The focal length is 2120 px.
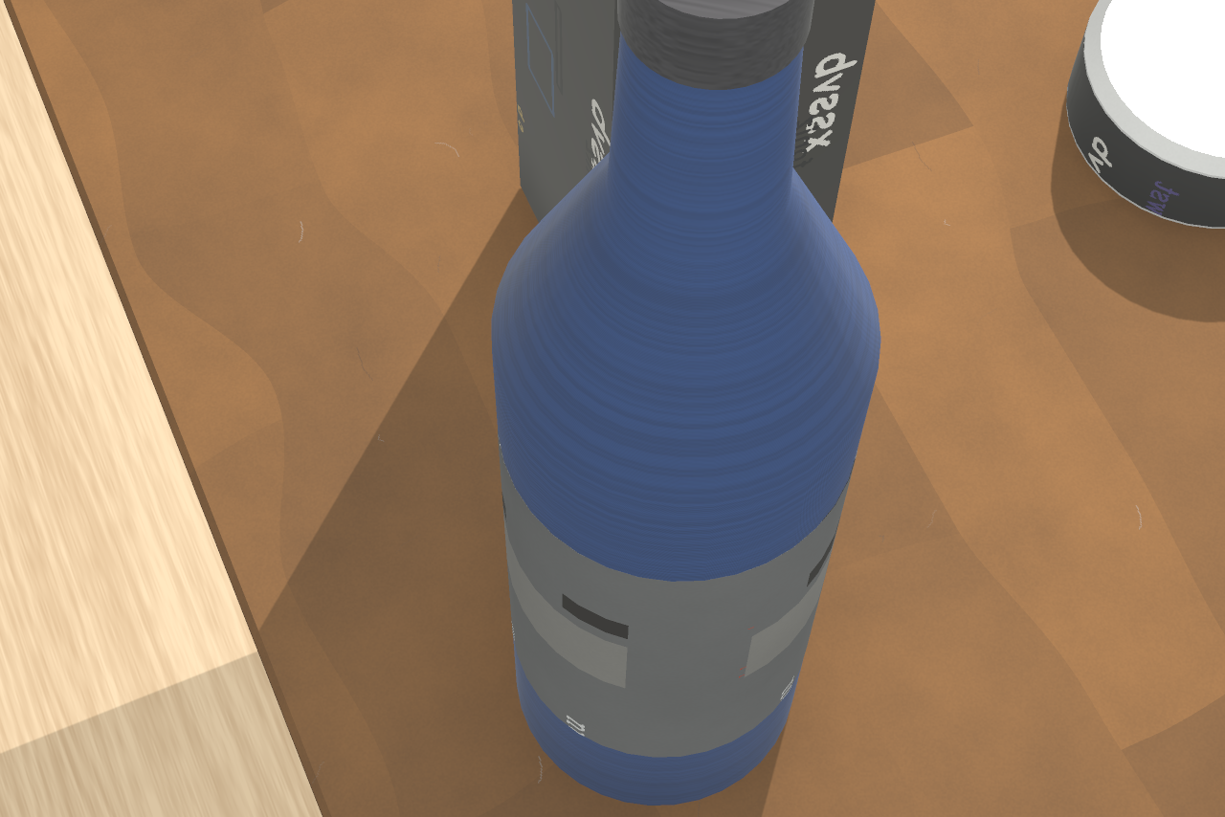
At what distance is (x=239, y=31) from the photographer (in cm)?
67.7

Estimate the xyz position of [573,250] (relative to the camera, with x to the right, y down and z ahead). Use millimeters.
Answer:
(-7, -28, 378)

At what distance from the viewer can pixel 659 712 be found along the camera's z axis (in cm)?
49.5

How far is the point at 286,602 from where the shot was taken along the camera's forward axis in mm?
585

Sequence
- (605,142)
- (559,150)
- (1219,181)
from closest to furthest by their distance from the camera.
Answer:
(605,142) → (559,150) → (1219,181)

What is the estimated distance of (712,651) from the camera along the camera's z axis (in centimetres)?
46.4

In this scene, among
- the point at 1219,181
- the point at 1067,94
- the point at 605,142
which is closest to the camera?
the point at 605,142

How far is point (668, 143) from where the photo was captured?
33.4 cm

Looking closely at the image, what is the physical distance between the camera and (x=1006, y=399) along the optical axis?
618 millimetres

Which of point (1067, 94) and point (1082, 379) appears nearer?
point (1082, 379)

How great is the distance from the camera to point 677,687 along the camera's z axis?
481 millimetres

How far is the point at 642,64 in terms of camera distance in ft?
1.06

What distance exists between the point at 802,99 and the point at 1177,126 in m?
0.14

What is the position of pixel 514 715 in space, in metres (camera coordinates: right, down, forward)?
(-0.026, 0.083, 0.571)

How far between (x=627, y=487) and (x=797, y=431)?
3.3 centimetres

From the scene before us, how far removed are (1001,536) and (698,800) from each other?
11.6 cm

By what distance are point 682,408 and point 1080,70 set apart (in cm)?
31.1

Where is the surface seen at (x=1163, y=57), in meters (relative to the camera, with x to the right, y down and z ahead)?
(0.165, -0.105, 0.633)

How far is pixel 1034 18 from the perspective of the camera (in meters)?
0.68

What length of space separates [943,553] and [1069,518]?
0.04 metres

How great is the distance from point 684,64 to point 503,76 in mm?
362

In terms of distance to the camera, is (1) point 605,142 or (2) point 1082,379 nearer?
(1) point 605,142
